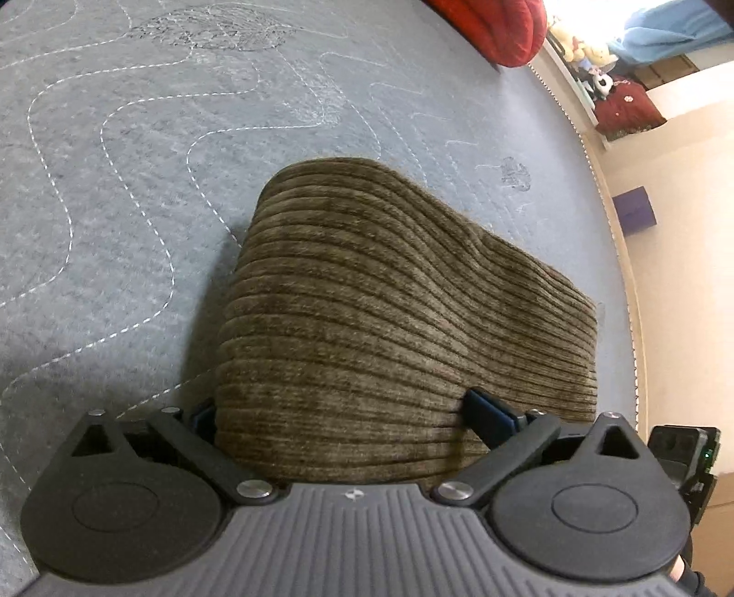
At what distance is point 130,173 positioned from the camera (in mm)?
116

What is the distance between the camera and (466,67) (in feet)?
1.434

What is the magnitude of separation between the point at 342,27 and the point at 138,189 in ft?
0.859

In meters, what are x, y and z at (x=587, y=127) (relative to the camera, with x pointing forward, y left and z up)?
(1.222, -1.151, 0.916)

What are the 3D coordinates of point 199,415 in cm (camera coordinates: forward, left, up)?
(9.8, 5.0, -3.3)

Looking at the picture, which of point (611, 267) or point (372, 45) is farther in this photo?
point (611, 267)

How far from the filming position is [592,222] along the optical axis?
752 mm

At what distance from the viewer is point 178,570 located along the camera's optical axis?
36mm

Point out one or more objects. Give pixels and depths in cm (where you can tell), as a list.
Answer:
- small purple block [635,211]: 116.2 cm
- folded brown corduroy pants [394,321]
- grey quilted mat [137,183]: 11.8 cm

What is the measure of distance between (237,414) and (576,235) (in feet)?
2.221

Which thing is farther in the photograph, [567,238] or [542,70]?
[542,70]

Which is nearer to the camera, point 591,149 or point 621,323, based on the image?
point 621,323

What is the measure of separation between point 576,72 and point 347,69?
1.682 m

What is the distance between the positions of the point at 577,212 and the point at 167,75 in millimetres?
791

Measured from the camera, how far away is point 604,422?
78mm

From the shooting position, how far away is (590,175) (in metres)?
1.087

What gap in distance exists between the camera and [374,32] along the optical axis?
0.907 ft

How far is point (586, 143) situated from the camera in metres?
1.268
